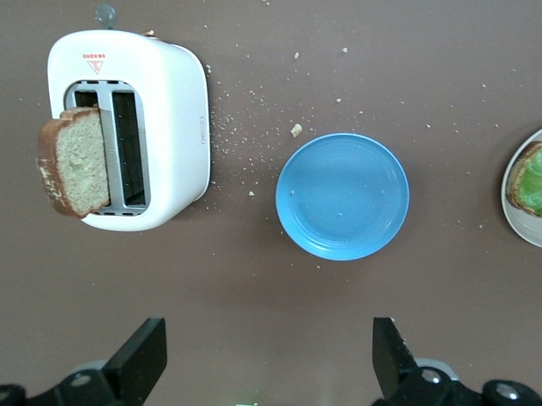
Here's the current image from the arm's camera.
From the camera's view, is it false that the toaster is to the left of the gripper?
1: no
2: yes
1
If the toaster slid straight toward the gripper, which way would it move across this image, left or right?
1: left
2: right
2
